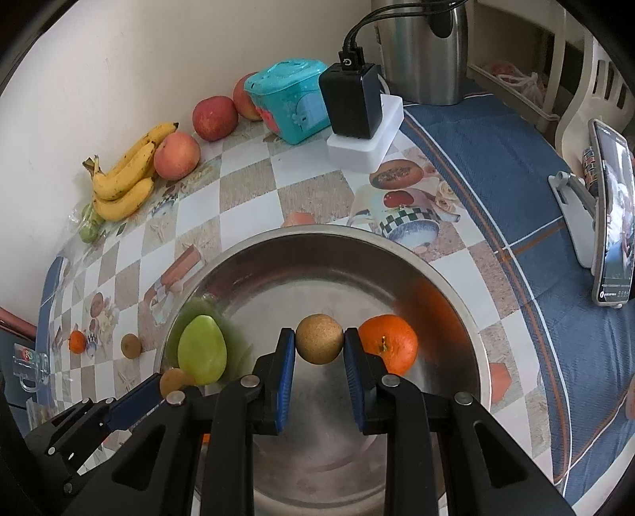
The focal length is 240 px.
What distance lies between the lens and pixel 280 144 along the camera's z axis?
0.267 metres

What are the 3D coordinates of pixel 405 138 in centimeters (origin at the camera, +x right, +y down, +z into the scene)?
(9.8, -14.8, 22.5)

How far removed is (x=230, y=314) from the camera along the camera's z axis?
19.0 cm

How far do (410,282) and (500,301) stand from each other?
7.8cm

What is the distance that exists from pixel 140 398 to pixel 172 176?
292 millimetres

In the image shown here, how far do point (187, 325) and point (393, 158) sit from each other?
0.245 meters

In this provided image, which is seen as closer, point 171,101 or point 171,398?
point 171,398

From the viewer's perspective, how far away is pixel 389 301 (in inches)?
6.38

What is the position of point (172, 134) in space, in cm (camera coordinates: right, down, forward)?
(-20.3, -19.6, 25.9)

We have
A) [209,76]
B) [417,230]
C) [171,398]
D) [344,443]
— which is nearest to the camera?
[171,398]

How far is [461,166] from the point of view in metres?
0.194

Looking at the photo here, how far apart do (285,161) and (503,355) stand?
27.6 centimetres

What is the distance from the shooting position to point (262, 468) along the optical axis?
13.8 cm

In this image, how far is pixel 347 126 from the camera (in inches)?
7.37

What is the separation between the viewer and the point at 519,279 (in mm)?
142

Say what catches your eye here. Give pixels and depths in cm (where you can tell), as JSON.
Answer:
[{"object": "green mango", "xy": [203, 349], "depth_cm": 15.5}, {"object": "stand", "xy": [577, 228]}, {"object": "mandarin", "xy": [389, 344], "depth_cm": 12.4}]

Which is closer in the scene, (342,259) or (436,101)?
(342,259)

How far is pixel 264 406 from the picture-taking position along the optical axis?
71 mm
